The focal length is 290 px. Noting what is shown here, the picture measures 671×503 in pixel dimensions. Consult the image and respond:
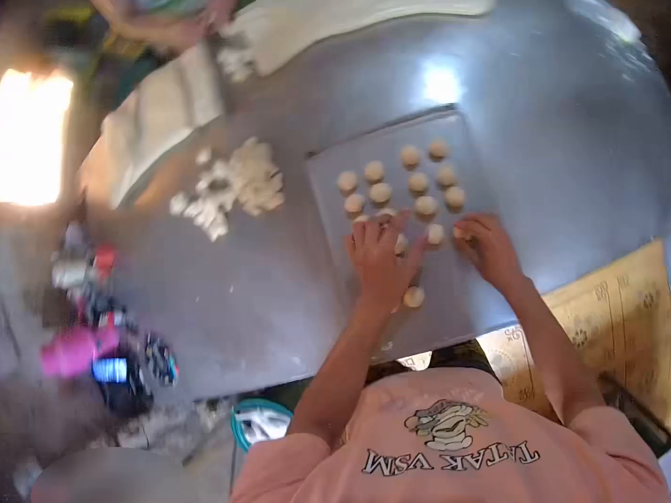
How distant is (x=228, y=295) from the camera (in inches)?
27.88

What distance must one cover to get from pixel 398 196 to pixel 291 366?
0.471 metres

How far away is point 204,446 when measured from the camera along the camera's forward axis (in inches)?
49.36

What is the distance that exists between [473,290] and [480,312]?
0.050 metres

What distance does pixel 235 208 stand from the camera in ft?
2.220

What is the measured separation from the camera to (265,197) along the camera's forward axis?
64.5cm

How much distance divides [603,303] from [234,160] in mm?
1952

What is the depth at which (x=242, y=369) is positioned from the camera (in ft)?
2.385

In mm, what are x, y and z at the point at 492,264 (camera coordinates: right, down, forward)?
(260, 18, 433)

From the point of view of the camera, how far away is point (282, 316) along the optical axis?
26.20 inches

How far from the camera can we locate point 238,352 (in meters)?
0.717

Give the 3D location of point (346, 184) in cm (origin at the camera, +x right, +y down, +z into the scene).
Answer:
(2.0, -13.1, 56.0)

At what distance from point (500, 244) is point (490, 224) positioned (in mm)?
45

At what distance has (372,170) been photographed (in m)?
0.542

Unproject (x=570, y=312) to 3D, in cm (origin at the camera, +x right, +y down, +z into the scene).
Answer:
(132.0, 33.5, 122.6)

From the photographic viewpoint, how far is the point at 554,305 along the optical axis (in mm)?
1248
